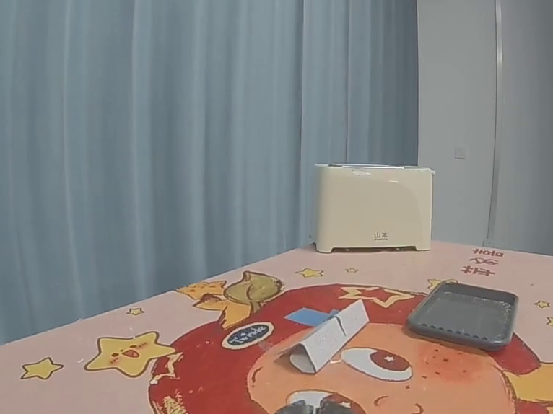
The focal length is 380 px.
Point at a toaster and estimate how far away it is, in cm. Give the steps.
Position in the image: (367, 205)
Opposite edges: (317, 207), (431, 210)
Apparent size = √((431 - 317)² + (210 - 207)²) = 114 px
Physical size ≈ 22.2 cm
Depth = focal length × physical size / apparent size = 380 × 22.2 / 114 = 74.0 cm
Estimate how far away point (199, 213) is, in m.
1.16
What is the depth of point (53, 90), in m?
0.74
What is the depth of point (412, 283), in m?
0.53
